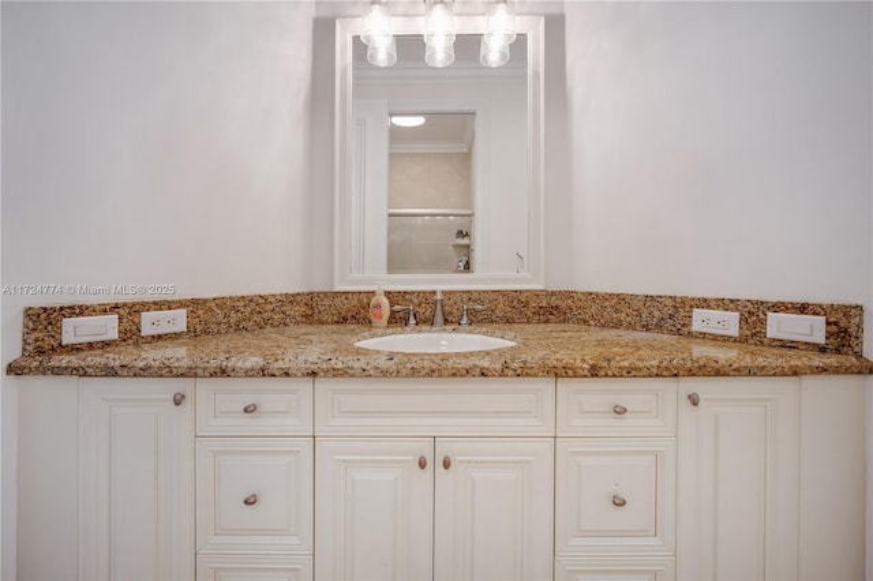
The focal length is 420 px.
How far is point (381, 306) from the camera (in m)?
1.61
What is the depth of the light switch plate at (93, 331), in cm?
114.3
